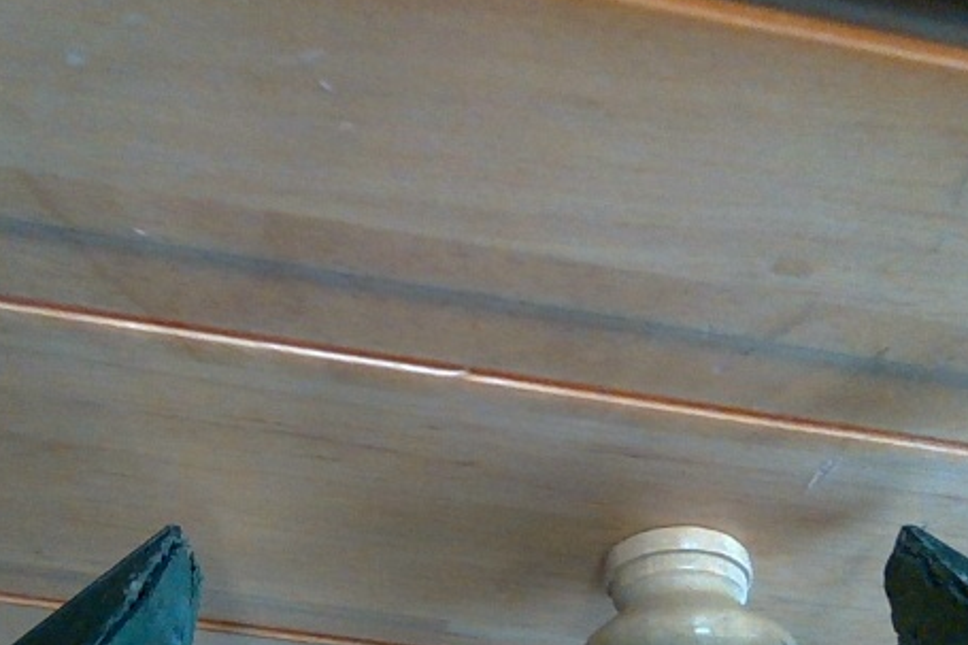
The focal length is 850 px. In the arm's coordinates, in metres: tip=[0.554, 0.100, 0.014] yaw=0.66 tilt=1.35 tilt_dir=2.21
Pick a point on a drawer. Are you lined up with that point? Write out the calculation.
Drawer: pixel (411, 435)
Where the gripper would land if lowered straight down: (519, 547)
Error right in the image ≈ -0.014 m
Error up in the image ≈ 0.005 m
Image right, in the arm's axes = (cos(yaw), sin(yaw)) = (cos(0.66), sin(0.66)) = (0.790, 0.613)
Image up, in the arm's axes = (-sin(yaw), cos(yaw)) = (-0.613, 0.790)
Move = error right * image right + error up * image up = -0.014 * (0.790, 0.613) + 0.005 * (-0.613, 0.790) = (-0.014, -0.005) m
Goal = tip + move = (0.554, 0.100) + (-0.014, -0.005) = (0.540, 0.095) m
Length of the move = sqrt((-0.014)^2 + (-0.005)^2) = 0.015 m
Lined up (within 0.02 m)? 0.015 < 0.02, so yes
